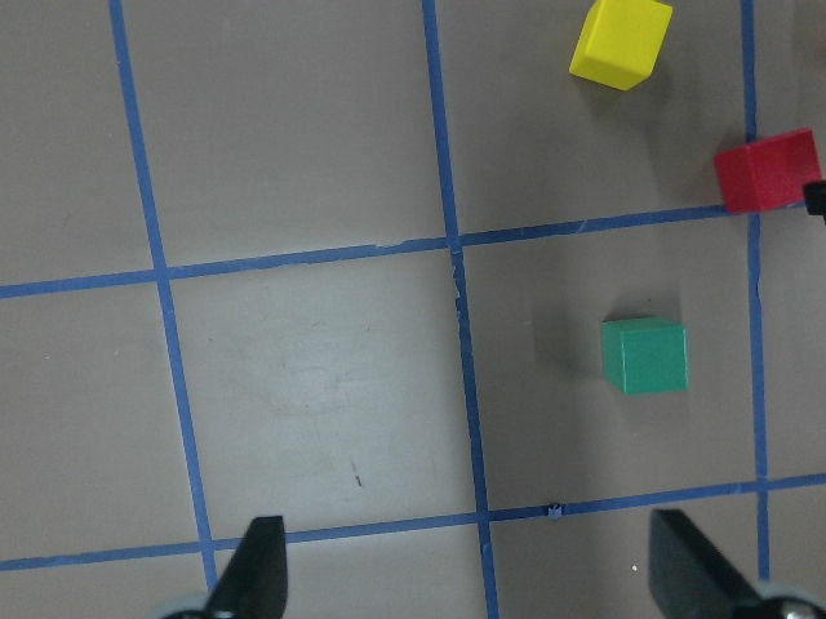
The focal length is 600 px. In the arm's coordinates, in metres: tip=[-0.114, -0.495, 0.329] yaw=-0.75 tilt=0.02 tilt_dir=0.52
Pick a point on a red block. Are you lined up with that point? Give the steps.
Red block: pixel (764, 174)
Where the gripper would land: (432, 343)
Offset right in the picture ~ 0.240 m
Offset up in the picture ~ 0.125 m
Picture right, in the arm's axes = (cos(yaw), sin(yaw)) = (cos(-0.75), sin(-0.75)) = (0.732, -0.682)
Picture up, in the arm's axes = (-sin(yaw), cos(yaw)) = (0.682, 0.732)
Move = offset right * picture right + offset up * picture up = 0.240 * (0.732, -0.682) + 0.125 * (0.682, 0.732) = (0.261, -0.072) m
Target = tip + move = (-0.114, -0.495) + (0.261, -0.072) = (0.147, -0.567) m
Distance to move = sqrt(0.261**2 + (-0.072)**2) = 0.271 m
Lined up (within 0.02 m)? 0.271 >= 0.02, so no
